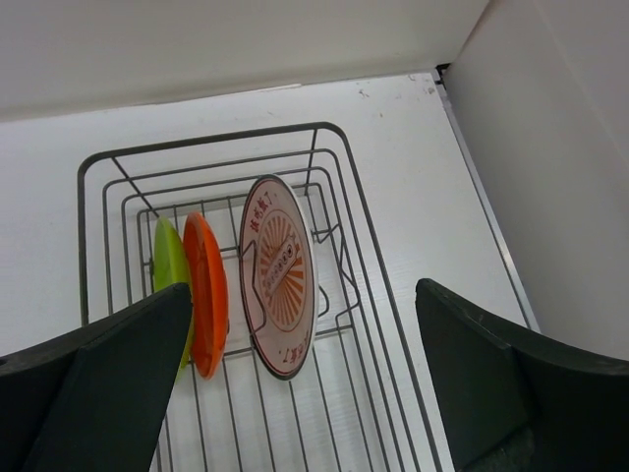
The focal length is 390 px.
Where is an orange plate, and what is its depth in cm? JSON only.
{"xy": [203, 260], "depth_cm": 29.9}
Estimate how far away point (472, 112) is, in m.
0.557
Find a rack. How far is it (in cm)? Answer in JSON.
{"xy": [352, 413], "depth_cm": 40.0}
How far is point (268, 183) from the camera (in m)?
0.343
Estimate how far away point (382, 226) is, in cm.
47.4
